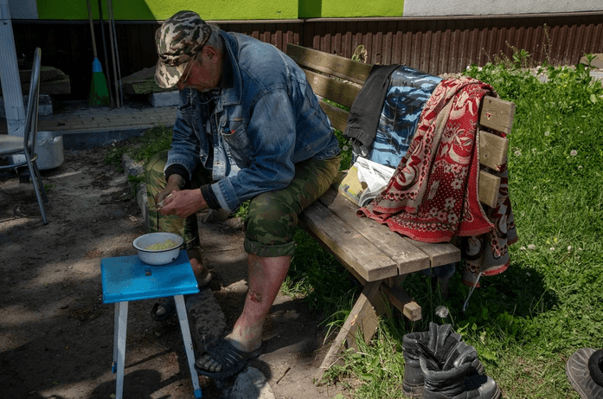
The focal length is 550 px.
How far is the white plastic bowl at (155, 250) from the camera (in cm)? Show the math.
Edge pixels: (132, 243), (183, 243)
True span ≈ 24.4 cm
Apparent span = 183 - 132 = 51 px
Depth = focal length × true span / apparent span = 550 × 24.4 / 51 = 263.1 cm
